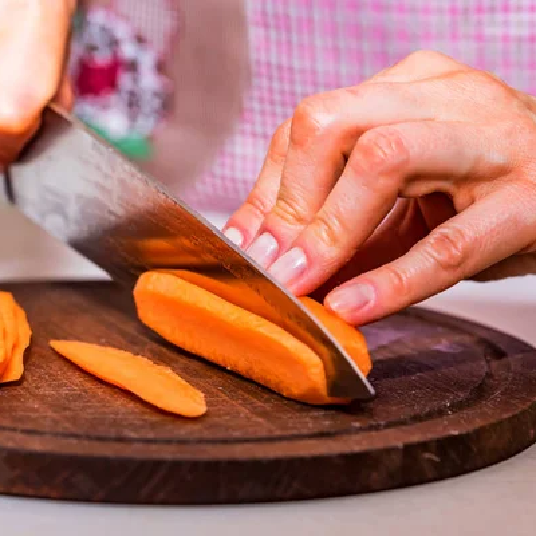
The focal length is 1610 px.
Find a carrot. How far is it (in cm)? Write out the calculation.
Position in the image: (233, 338)
Edge pixels: (134, 290), (343, 399)
Apparent size = sqrt((343 - 134)^2 + (399 - 290)^2) = 236 px
True size ≈ 8.8 cm
Depth = focal length * true size / apparent size = 1610 * 8.8 / 236 = 60.0 cm
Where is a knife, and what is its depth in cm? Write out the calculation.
Position in the image: (149, 231)
Edge pixels: (26, 150), (374, 391)
Apparent size = sqrt((374 - 26)^2 + (391 - 150)^2) = 423 px
True size ≈ 17.6 cm
Depth = focal length * true size / apparent size = 1610 * 17.6 / 423 = 67.0 cm
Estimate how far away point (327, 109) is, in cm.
59.6
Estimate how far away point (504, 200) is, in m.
0.59
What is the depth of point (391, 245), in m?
0.69
